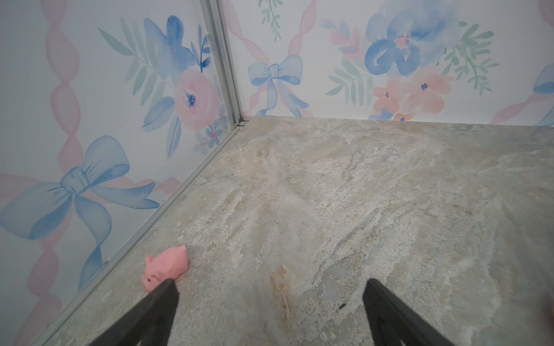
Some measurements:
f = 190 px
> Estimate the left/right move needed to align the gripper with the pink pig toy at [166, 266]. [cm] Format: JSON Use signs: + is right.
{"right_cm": -11.0}
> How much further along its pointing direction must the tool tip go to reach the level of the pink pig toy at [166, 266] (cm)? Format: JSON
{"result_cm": 8.3}
